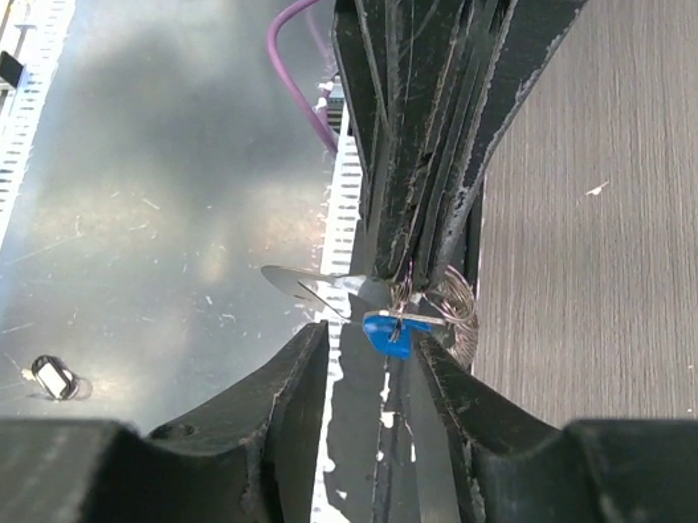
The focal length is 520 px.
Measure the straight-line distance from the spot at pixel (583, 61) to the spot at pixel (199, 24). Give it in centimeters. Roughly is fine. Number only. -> 40
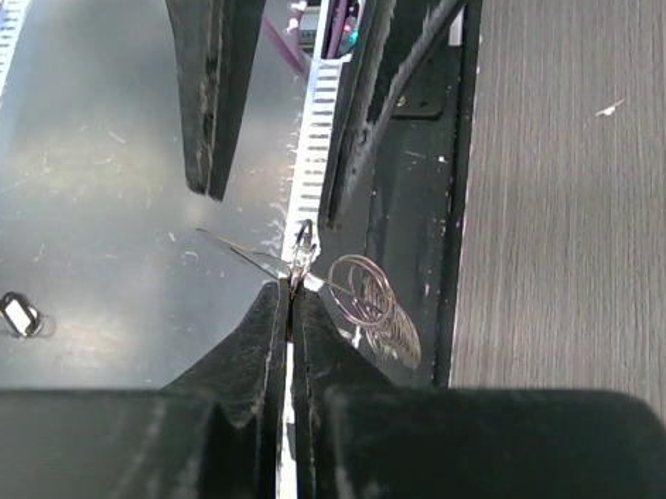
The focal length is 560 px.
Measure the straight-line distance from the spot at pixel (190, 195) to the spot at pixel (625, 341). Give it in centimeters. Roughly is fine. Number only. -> 35
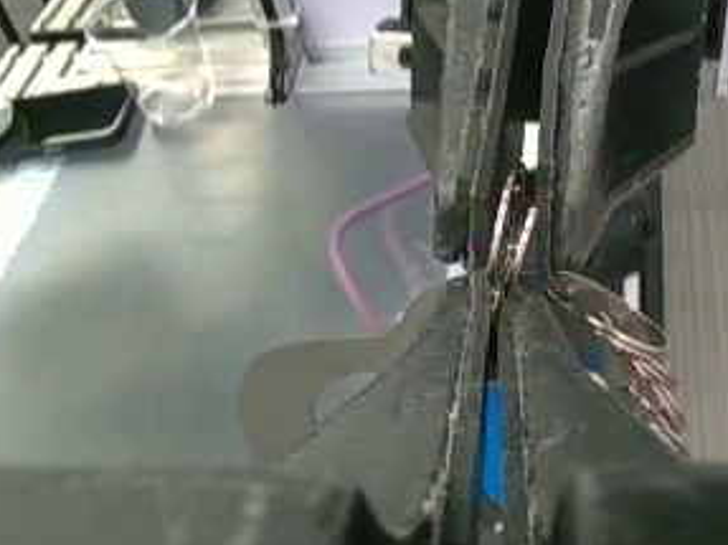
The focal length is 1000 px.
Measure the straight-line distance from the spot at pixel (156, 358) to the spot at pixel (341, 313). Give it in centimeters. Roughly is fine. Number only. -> 12
